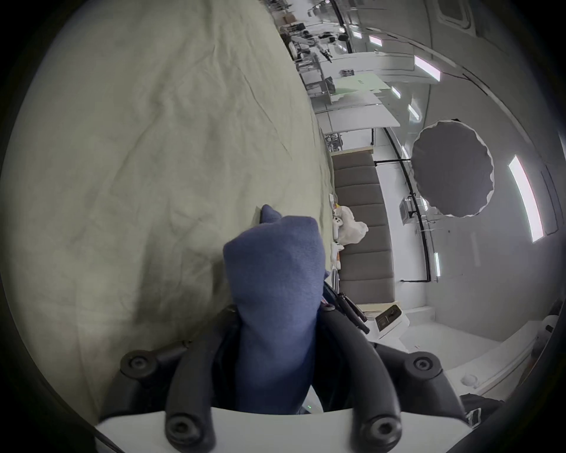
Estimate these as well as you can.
Operator: Which one is more distant from the lens: the point at 387,270 or the point at 398,189?
Robot: The point at 398,189.
Operator: How far is it from the point at 307,100 over to the point at 214,122? Answer in centimeters.
Robot: Approximately 80.9 cm.
Operator: Report the depth value at the point at 368,112. Answer in centimeters.
Robot: Approximately 240.1 cm.
Operator: Which is farther out, the point at 214,122 or the point at 322,192?
Robot: The point at 322,192.
Operator: For the point at 307,100 and the point at 239,189, how much farther from the camera is the first? Answer in centimeters.
Robot: Approximately 53.7 cm.
Operator: Judging from the image, how far is the point at 387,270 from the point at 239,189? Answer in centimeters.
Robot: Approximately 101.5 cm.
